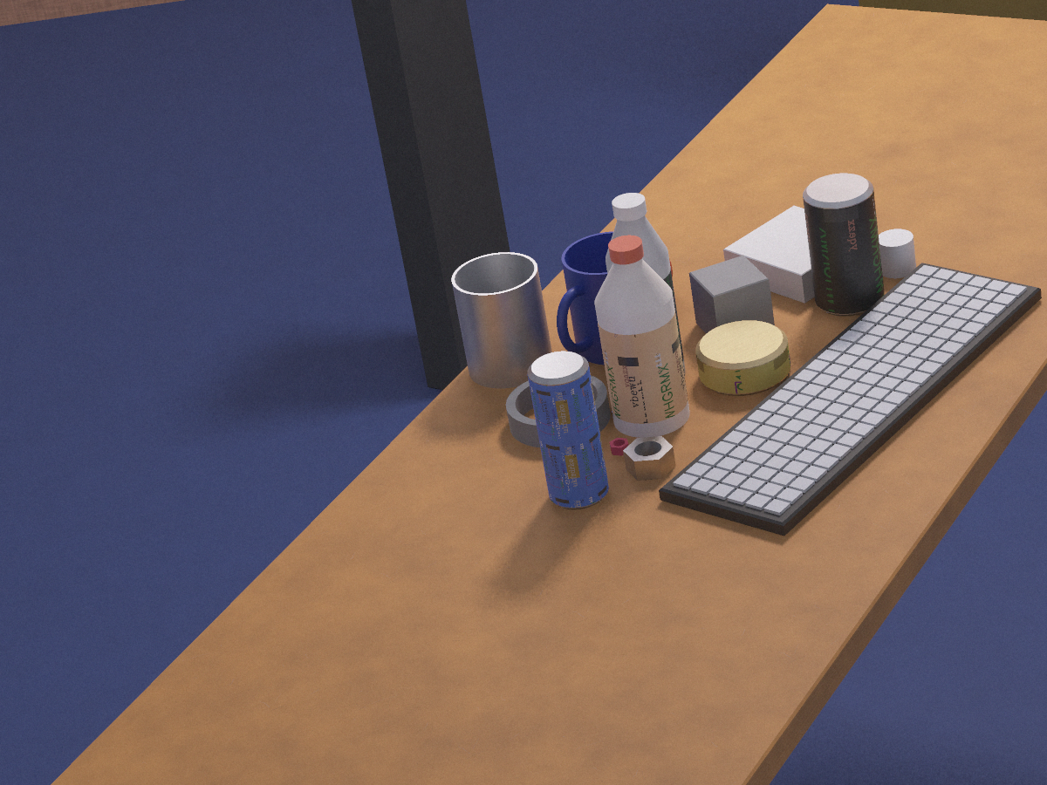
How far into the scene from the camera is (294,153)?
5.238 meters

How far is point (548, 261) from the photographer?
4.734 meters

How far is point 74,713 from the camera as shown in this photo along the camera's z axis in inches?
151.44

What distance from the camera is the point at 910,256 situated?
9.179ft

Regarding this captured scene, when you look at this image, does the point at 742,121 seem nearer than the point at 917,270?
No

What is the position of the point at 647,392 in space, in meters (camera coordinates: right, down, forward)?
(0.111, 0.000, 2.600)

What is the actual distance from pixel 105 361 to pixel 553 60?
1.180m

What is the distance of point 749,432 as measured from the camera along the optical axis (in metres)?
2.574

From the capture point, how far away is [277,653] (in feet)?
7.946

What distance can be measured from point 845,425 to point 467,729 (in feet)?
1.586

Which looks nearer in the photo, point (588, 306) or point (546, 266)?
point (588, 306)

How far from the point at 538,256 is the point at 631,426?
2144mm

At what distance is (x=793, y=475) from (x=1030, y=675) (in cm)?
120.2

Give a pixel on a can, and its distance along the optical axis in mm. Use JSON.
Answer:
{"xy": [742, 358], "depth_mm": 2650}

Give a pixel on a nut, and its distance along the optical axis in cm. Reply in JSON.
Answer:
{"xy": [649, 458], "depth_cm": 255.6}

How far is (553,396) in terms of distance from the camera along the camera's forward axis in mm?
2478

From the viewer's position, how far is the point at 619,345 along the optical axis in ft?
8.467

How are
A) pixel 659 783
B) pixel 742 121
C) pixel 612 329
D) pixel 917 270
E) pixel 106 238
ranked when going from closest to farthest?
pixel 659 783, pixel 612 329, pixel 917 270, pixel 742 121, pixel 106 238

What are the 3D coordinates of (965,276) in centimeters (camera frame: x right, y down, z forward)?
(41.7, -11.0, 275.3)
